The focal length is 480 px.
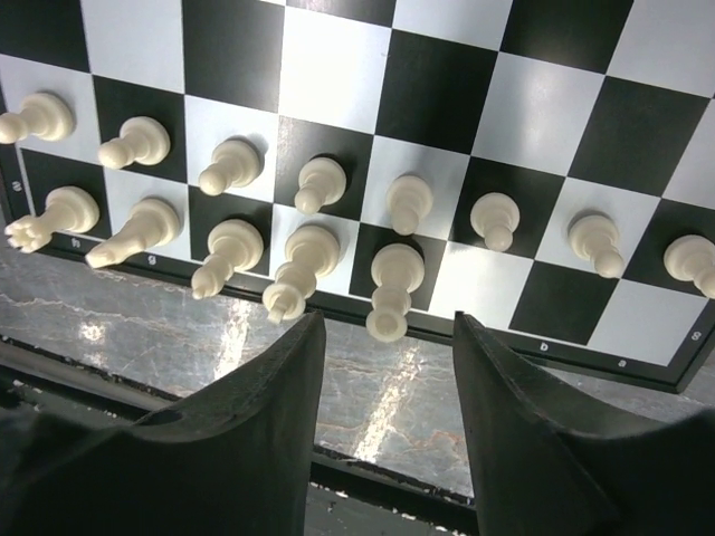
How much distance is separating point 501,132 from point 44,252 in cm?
18.6

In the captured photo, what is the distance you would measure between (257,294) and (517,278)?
0.101 m

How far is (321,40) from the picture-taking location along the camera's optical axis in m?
0.143

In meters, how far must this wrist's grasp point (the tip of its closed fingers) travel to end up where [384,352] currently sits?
0.075

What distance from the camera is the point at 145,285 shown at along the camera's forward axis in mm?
226

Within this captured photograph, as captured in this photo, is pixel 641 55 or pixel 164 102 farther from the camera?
pixel 164 102

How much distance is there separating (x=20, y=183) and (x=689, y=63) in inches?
9.03

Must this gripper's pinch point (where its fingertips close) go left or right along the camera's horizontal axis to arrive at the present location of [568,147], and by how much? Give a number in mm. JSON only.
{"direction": "right", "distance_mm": 56}

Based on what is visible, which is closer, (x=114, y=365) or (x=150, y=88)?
(x=150, y=88)

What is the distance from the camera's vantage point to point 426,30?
13.6cm

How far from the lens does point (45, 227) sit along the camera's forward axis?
0.559 feet

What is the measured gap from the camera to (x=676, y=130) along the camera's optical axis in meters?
0.136

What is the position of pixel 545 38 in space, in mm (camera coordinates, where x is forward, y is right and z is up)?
(131, 53, 65)

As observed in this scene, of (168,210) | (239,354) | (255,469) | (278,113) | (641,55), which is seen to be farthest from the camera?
(239,354)

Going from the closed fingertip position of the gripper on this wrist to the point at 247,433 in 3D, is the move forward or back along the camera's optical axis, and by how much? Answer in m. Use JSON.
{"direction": "back", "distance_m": 0.076}

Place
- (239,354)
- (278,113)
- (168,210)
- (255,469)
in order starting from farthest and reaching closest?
(239,354)
(168,210)
(278,113)
(255,469)

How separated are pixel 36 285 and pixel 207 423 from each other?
0.211 m

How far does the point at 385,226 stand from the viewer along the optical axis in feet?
0.558

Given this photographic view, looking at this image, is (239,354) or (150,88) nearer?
(150,88)

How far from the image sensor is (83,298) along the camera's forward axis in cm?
23.8

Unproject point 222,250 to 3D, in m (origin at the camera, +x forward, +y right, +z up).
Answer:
(0.171, -0.046, 0.006)

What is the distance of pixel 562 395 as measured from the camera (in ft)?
0.267

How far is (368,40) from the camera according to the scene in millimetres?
141

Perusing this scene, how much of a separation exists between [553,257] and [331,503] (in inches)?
8.05

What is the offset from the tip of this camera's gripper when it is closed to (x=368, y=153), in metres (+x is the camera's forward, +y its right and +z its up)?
(0.009, -0.006, 0.055)

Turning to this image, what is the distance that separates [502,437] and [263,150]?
0.121 metres

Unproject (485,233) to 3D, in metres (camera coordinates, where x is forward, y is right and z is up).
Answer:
(0.144, 0.039, 0.010)
